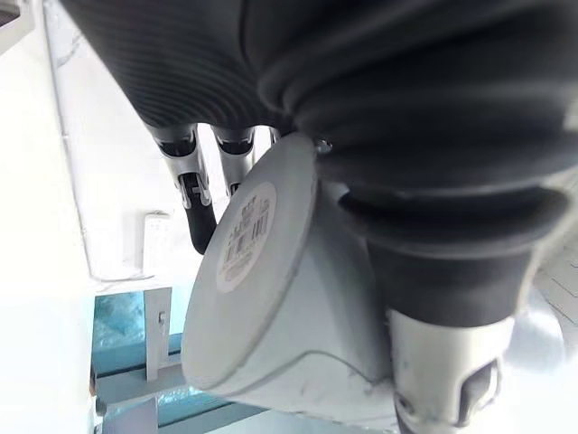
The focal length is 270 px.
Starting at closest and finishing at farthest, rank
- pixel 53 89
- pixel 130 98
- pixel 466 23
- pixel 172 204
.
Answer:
pixel 466 23 < pixel 130 98 < pixel 53 89 < pixel 172 204

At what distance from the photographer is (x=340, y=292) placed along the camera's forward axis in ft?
0.242

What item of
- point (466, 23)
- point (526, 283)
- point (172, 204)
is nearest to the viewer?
point (466, 23)

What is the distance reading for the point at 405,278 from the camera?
62 mm

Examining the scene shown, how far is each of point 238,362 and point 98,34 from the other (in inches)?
3.38

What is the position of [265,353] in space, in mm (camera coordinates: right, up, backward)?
(-8, -33, -70)

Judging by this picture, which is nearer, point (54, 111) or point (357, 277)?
point (357, 277)

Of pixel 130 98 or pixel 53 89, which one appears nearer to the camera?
pixel 130 98

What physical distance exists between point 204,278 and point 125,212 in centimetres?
76.2

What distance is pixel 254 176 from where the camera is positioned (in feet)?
0.374

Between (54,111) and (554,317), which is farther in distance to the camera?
(54,111)

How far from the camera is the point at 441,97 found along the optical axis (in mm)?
40

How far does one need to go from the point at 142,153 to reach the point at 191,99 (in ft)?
2.271

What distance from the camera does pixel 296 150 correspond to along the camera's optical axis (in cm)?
9.0

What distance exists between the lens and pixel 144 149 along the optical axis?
26.08 inches

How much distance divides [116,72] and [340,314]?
0.299 ft

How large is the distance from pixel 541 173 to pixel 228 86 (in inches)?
2.78

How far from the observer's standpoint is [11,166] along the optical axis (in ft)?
1.106

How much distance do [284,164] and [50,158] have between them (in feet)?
1.932

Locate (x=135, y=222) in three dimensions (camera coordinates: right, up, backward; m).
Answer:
(-0.467, 0.007, -0.786)

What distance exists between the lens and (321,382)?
0.076 metres

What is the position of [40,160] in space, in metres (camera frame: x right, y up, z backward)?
(-0.413, 0.103, -0.434)

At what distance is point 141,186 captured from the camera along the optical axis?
720 mm
